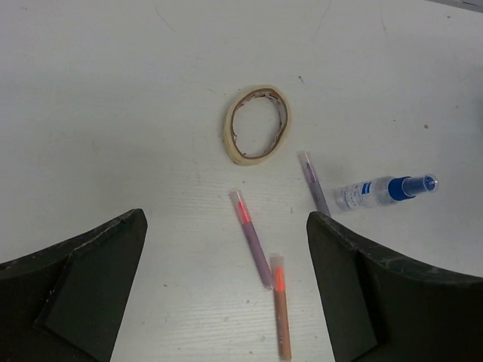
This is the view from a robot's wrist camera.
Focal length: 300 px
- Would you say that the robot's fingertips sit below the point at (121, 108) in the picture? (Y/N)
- Y.
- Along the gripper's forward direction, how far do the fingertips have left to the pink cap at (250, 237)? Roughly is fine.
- 9cm in the pointing direction.
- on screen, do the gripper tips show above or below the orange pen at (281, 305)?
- In the image, the gripper tips are above the orange pen at (281, 305).
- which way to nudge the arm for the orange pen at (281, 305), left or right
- Right, as far as I can tell.
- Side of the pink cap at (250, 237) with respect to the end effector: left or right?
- Right.
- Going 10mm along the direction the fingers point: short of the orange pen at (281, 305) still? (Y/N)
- Y
